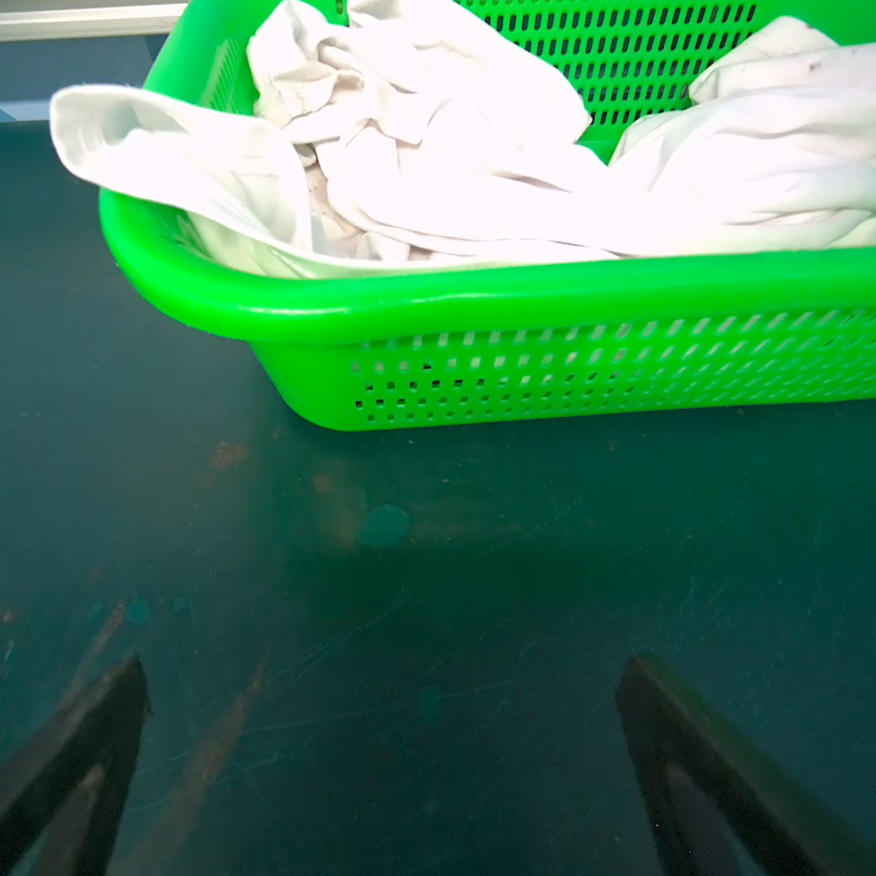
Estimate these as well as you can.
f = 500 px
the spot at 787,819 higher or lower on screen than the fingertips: lower
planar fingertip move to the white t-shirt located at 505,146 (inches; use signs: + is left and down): -2.9, -3.4
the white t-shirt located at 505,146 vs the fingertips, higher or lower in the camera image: higher
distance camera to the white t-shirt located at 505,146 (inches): 10.0
